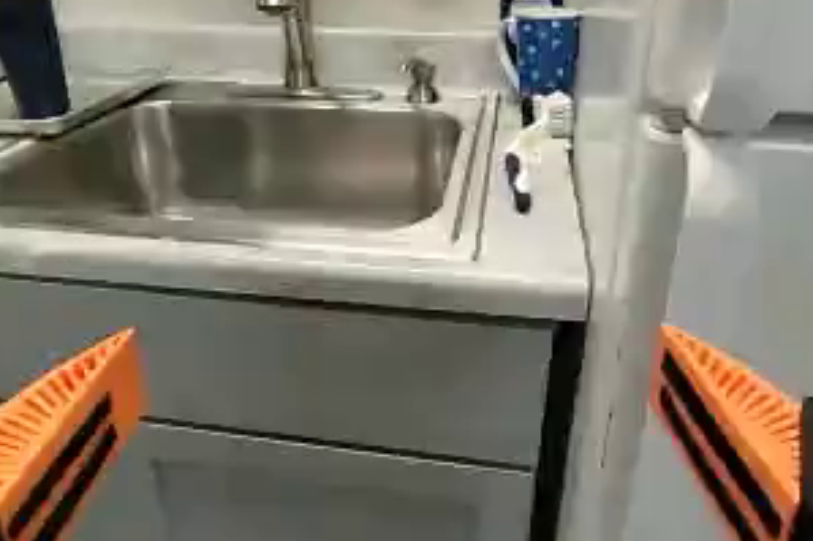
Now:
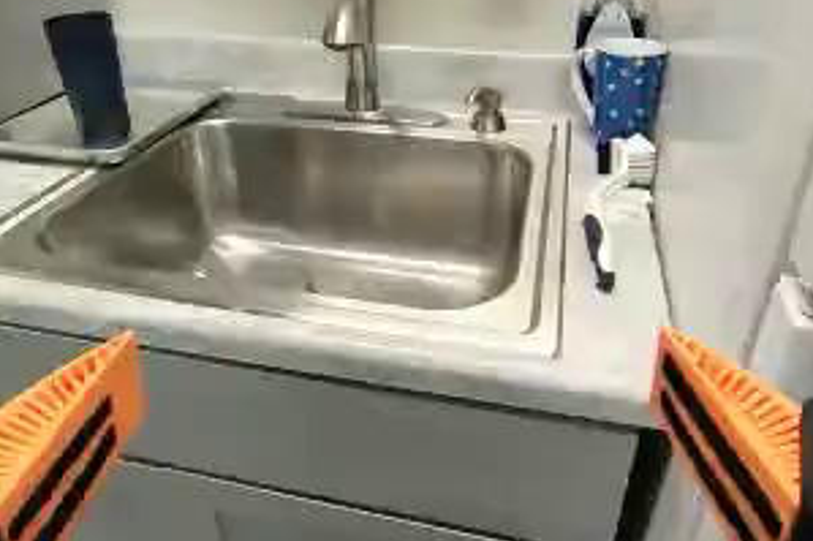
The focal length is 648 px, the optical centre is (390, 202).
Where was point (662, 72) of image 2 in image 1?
[577, 34]
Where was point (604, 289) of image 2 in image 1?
[523, 210]
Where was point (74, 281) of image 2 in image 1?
[7, 224]
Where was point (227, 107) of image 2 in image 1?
[169, 91]
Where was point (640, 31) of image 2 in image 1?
[557, 1]
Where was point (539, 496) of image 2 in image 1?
[467, 406]
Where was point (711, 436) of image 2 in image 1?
on the gripper
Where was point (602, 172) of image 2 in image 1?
[525, 125]
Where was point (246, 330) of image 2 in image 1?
[182, 255]
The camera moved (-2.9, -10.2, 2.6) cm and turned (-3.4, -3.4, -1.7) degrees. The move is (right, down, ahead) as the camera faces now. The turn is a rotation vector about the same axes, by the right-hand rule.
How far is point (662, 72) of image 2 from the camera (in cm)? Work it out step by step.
In image 1: (577, 34)
Lens distortion: small
Corrected for the turn = (577, 34) rotated by (3.4, 3.4, 1.7) degrees = (629, -5)
Shift in y = -5 - 72 = -77 px
Pixels from centre = -5 - 202 = -207 px
Depth = (focal length * move down - pixels from centre * move ahead) / shift = (648 * (-10.2) - (-207) * 2.6) / (-77) = (-6609.6 - (-538.2)) / (-77) = -6071.4 / (-77) = 78.8 cm
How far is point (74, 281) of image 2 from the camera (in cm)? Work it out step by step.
In image 1: (7, 224)
Lens distortion: small
Corrected for the turn = (7, 224) rotated by (3.4, 3.4, 1.7) degrees = (57, 175)
Shift in y = 175 - 281 = -106 px
Pixels from centre = 175 - 202 = -27 px
Depth = (focal length * move down - pixels from centre * move ahead) / shift = (648 * (-10.2) - (-27) * 2.6) / (-106) = (-6609.6 - (-70.2)) / (-106) = -6539.4 / (-106) = 61.7 cm
